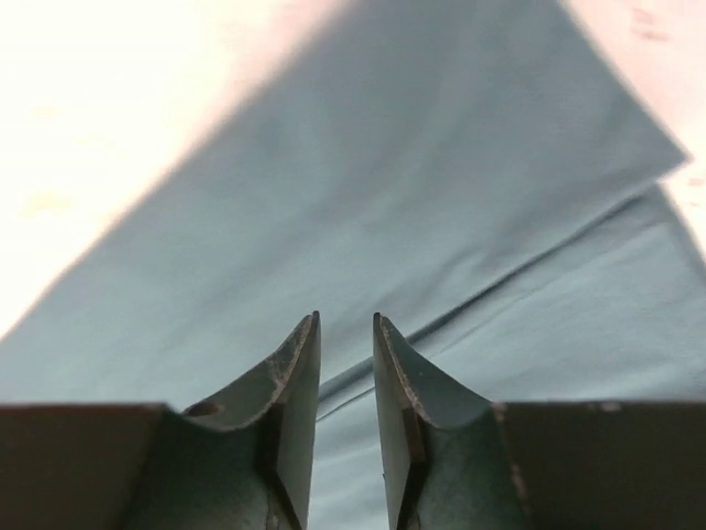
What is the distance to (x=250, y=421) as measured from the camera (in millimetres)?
63

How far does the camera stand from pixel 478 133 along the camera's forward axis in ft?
0.541

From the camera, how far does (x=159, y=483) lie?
0.034 metres

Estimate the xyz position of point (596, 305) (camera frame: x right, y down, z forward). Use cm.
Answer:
(10.7, 1.7, 18.7)

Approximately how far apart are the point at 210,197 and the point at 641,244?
18.3cm

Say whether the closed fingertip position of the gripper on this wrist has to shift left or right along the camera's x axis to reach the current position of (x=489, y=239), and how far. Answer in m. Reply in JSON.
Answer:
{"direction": "right", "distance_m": 0.060}

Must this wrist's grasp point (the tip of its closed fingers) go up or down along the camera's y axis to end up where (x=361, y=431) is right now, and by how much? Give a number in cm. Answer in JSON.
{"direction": "down", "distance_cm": 7.0}

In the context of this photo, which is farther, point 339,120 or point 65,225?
point 65,225

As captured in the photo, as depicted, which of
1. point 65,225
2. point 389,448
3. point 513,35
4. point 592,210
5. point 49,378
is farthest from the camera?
point 49,378

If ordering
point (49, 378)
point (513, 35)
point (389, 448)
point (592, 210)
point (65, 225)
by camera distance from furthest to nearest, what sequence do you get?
1. point (49, 378)
2. point (65, 225)
3. point (592, 210)
4. point (513, 35)
5. point (389, 448)

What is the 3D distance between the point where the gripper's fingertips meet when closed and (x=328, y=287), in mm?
56

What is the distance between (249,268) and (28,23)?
0.438 ft

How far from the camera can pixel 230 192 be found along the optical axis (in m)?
0.190

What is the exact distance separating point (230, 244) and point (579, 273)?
155 mm

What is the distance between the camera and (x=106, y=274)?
0.219 m

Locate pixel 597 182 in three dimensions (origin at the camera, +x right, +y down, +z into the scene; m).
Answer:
(0.096, -0.032, 0.166)

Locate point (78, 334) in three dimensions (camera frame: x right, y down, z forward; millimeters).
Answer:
(-152, 38, 239)

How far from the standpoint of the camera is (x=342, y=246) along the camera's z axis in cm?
19.3

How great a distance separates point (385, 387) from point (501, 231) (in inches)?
4.12

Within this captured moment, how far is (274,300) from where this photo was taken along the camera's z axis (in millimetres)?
211

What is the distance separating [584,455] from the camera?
31 millimetres

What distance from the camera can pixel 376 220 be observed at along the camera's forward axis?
0.186 metres

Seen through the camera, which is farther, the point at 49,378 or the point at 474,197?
the point at 49,378

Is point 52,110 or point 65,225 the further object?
point 65,225

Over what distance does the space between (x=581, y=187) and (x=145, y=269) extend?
0.661ft

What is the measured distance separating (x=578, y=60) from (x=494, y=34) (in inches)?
1.21

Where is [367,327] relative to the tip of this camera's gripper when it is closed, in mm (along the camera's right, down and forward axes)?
(10, 9, 60)
